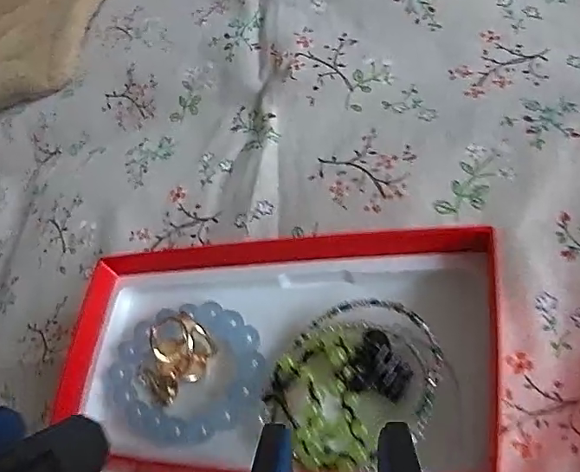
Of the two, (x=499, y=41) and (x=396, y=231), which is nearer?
(x=396, y=231)

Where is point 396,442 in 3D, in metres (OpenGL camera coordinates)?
(0.022, -0.043, -0.104)

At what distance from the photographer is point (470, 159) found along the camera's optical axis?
25.9cm

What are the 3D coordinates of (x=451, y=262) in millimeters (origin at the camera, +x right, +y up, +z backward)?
(60, -9, -192)

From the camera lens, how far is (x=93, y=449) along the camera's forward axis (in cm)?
14.1

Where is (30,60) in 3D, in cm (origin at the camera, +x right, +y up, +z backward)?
(-24.1, 16.8, -43.7)

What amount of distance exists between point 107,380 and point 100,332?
0.024 meters

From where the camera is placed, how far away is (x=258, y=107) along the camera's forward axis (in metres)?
0.339

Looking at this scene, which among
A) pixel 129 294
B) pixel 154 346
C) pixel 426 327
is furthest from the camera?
pixel 129 294

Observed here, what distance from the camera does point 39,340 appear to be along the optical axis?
0.301 metres

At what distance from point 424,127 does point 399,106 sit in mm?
26

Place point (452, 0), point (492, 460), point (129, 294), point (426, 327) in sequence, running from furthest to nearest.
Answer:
point (452, 0)
point (129, 294)
point (426, 327)
point (492, 460)

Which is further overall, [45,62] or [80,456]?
[45,62]

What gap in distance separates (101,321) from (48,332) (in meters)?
0.090

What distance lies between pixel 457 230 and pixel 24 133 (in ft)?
1.345

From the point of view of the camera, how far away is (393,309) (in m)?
0.188

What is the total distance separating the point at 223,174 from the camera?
31.6cm

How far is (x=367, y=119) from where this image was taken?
0.301 m

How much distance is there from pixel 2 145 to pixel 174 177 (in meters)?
0.246

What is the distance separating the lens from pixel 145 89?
0.388 m

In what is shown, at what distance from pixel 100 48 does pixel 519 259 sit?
385mm

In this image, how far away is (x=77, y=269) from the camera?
1.066ft

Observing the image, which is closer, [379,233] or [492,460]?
[492,460]
